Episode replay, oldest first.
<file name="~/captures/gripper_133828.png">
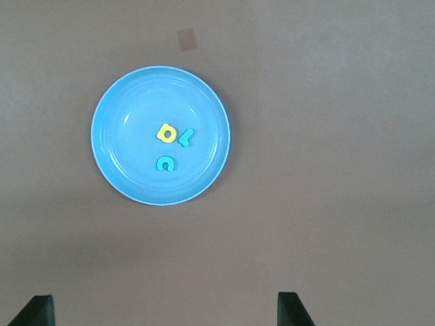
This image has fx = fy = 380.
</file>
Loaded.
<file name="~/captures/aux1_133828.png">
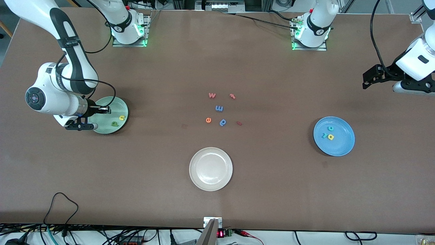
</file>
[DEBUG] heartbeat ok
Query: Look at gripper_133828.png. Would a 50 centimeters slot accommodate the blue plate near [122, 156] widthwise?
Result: yes
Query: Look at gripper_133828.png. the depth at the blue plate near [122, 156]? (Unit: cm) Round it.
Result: 56 centimeters, roughly.
